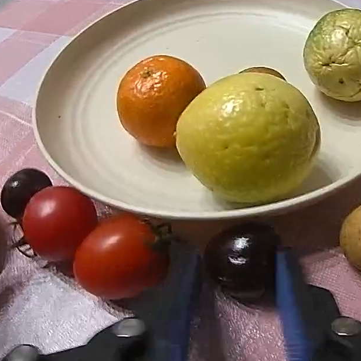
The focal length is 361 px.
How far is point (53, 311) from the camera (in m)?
0.123
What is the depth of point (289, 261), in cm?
11.0
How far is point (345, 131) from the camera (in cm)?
16.6
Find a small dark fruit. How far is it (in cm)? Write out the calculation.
Location: (242, 254)
Edges: (237, 299), (244, 224)
Size in the image = √((244 - 237)² + (299 - 224)²) = 75 px
Actual size ≈ 2.6 cm
Depth = focal length × actual size / size in the image = 361 × 2.6 / 75 = 12.5 cm
